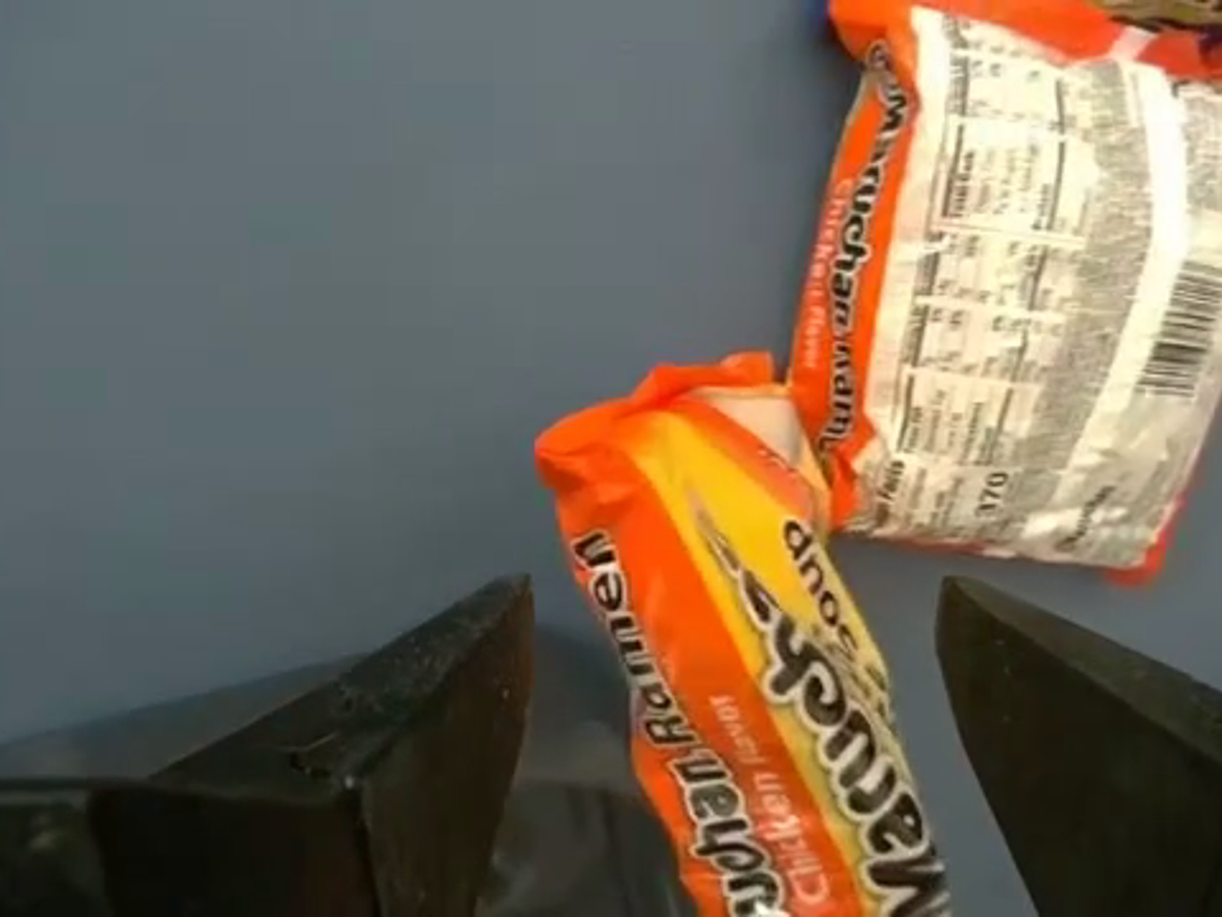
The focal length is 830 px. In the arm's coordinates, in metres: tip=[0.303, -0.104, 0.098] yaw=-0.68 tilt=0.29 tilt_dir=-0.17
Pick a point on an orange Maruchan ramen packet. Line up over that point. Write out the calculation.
Orange Maruchan ramen packet: pixel (683, 475)
Where the gripper would land: (723, 592)
Error right in the picture ≈ -0.003 m
Error up in the picture ≈ 0.015 m
Picture right, in the arm's axes = (cos(yaw), sin(yaw)) = (cos(-0.68), sin(-0.68)) = (0.778, -0.629)
Picture up, in the arm's axes = (-sin(yaw), cos(yaw)) = (0.629, 0.778)
Move = error right * picture right + error up * picture up = -0.003 * (0.778, -0.629) + 0.015 * (0.629, 0.778) = (0.007, 0.014) m
New position = tip + move = (0.303, -0.104) + (0.007, 0.014) = (0.310, -0.090) m
Distance to move = sqrt(0.007^2 + 0.014^2) = 0.016 m
Lined up before moving (within 0.02 m)? 0.016 < 0.02, so yes
